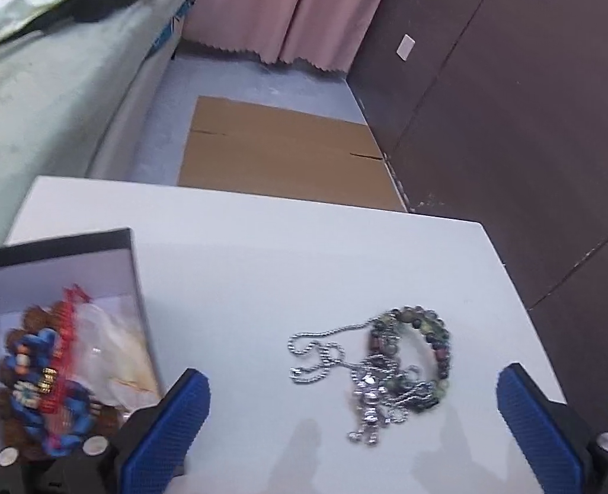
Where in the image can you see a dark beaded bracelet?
[435,332]

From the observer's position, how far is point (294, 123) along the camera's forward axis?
1288 mm

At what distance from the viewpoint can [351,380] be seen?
0.720 ft

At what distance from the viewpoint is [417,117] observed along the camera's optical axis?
110.9 centimetres

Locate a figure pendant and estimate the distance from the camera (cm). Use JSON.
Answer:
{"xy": [370, 407], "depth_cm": 20.8}

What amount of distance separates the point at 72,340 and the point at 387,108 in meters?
1.35

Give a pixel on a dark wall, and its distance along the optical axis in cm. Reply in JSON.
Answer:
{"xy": [592, 95], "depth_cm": 50.8}

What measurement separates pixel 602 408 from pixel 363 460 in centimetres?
58.3

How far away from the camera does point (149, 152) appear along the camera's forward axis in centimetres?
98.1

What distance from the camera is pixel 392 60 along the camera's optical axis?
4.206ft

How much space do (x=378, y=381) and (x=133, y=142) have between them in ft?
2.58

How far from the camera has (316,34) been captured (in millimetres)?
1435

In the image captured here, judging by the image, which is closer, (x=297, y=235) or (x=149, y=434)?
(x=149, y=434)

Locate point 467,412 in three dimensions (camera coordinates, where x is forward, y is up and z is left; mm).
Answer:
(221, -118, -113)

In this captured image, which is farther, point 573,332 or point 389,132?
point 389,132

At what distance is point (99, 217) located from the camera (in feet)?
0.80

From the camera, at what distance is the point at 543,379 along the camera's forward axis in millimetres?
253

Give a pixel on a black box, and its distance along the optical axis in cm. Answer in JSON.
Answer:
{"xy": [53, 261], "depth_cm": 16.1}

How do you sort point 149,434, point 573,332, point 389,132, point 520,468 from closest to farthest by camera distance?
point 149,434
point 520,468
point 573,332
point 389,132

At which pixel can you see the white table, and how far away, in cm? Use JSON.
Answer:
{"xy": [260, 273], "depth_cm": 25.5}

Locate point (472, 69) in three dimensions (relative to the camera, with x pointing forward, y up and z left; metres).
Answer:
(0.856, 0.509, -0.454)

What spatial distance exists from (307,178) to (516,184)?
0.60m
